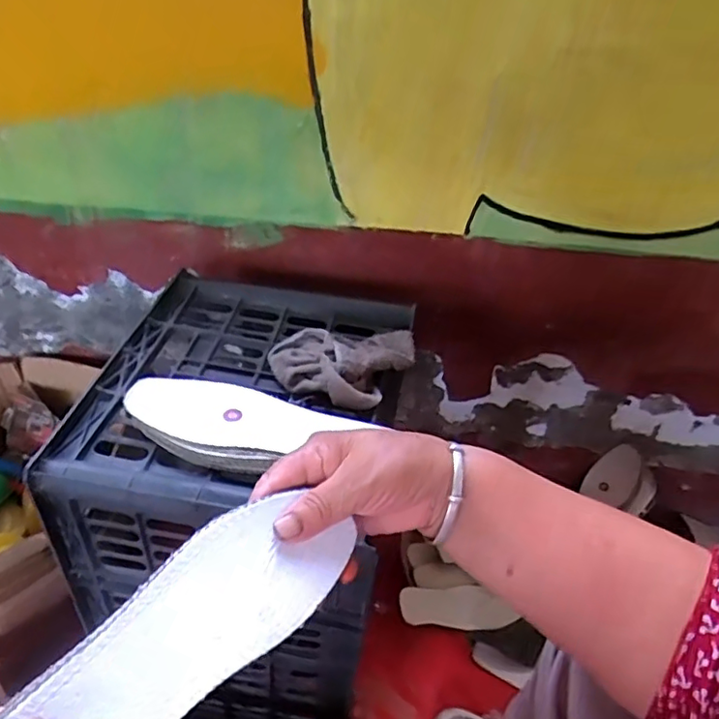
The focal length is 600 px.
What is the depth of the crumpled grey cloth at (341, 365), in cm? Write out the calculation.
Opposite edges: (267, 359), (414, 362)
True span ~ 13.7 cm
Apparent span = sqrt((414 - 267)**2 + (362 - 359)**2) = 147 px
Depth = focal length * true span / apparent span = 600 * 13.7 / 147 = 55.9 cm
